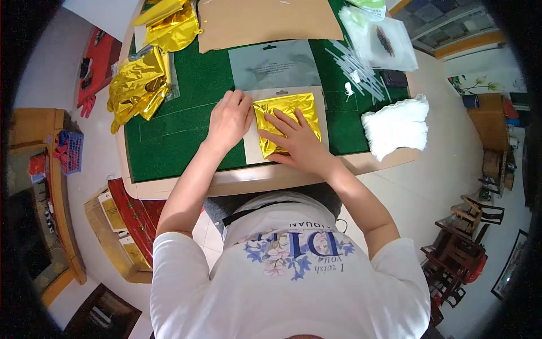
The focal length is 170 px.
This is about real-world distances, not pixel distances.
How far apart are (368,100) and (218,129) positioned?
0.378m

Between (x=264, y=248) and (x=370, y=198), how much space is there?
22.7 cm

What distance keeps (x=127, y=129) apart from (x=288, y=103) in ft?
1.440

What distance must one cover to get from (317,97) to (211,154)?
263mm

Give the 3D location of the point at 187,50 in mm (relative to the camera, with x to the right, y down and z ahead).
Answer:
(-220, -302, 330)

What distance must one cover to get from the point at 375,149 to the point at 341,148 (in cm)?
8.7

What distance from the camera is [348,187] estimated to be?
0.314m

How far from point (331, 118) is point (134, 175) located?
532 millimetres

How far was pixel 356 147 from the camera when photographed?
0.395 m

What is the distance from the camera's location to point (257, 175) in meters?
0.383

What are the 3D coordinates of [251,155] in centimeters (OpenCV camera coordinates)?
(-4.6, -2.6, 37.8)

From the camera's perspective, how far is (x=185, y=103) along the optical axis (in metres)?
0.353

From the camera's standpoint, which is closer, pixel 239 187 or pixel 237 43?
pixel 237 43

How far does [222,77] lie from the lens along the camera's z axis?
0.351 meters

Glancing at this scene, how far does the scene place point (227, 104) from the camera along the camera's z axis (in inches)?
11.50

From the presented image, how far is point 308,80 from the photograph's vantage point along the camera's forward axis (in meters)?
0.361

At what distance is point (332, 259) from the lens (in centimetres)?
22.3

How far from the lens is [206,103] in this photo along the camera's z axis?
356mm

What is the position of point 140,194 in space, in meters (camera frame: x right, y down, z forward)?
(-0.365, 0.074, 0.373)
